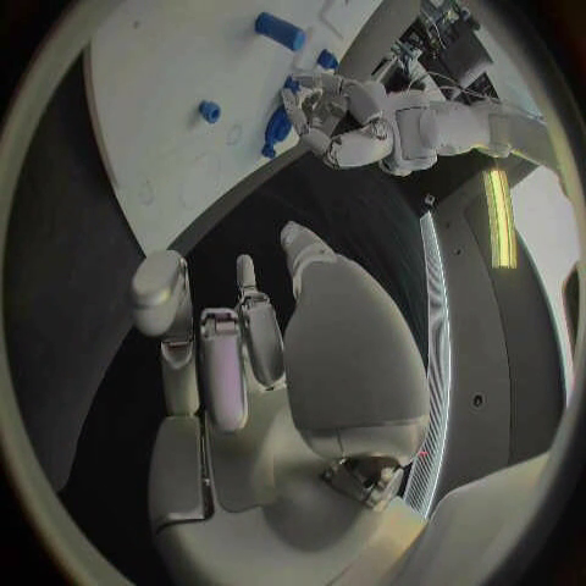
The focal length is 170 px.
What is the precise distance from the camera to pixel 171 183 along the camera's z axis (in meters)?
0.125

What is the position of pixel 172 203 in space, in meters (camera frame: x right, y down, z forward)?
(-0.129, -0.079, 0.145)

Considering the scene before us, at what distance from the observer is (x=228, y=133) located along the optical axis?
0.150m

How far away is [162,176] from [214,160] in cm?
7.3

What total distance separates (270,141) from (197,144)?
143 millimetres

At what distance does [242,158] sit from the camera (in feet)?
0.696

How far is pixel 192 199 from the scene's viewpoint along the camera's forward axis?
17.3cm

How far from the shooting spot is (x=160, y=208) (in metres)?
0.130

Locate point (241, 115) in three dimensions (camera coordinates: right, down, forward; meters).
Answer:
(-0.056, -0.163, 0.143)

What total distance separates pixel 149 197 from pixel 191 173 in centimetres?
5.3

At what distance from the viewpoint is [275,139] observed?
0.228 metres

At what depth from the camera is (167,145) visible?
0.093 metres

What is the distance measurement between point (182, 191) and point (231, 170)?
90 millimetres

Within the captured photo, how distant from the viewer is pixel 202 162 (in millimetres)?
147

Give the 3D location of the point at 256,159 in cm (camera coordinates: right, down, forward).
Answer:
(-5.8, -19.0, 25.5)

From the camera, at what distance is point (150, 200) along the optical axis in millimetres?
112

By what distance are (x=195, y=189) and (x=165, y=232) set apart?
0.056m
